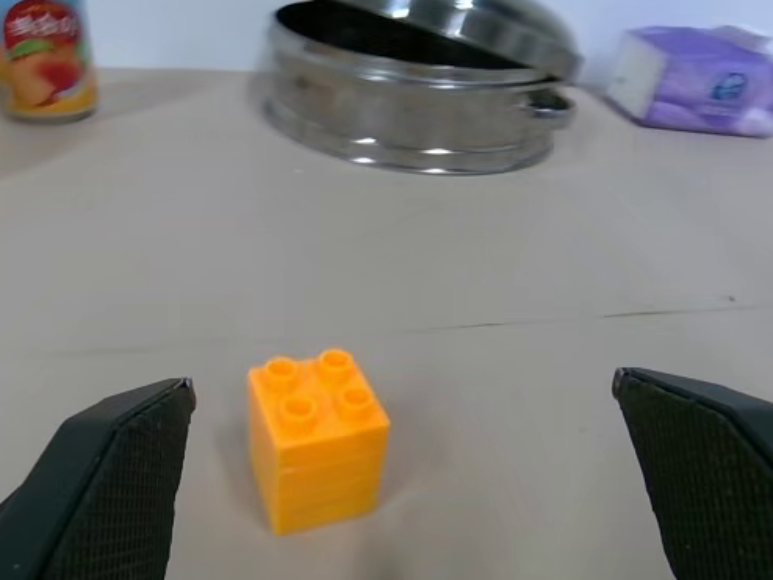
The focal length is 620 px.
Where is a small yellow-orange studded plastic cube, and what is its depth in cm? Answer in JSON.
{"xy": [316, 438], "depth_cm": 15.4}
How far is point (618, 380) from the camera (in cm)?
10.3
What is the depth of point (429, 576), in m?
0.17
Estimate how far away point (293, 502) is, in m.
0.17
